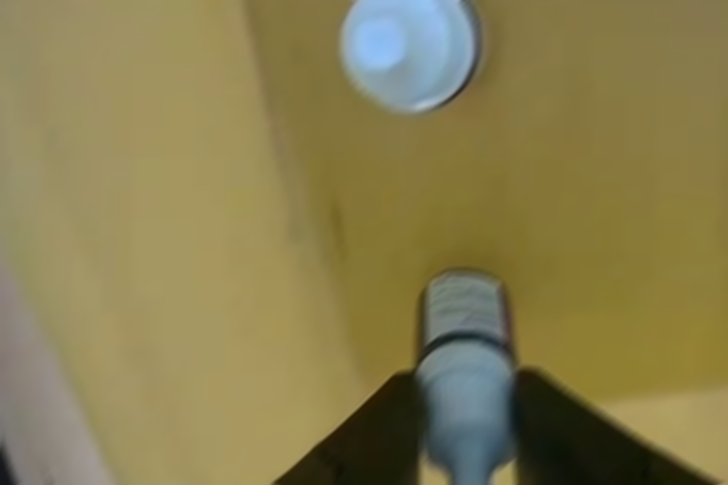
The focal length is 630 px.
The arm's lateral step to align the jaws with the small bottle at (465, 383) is 2 mm left.
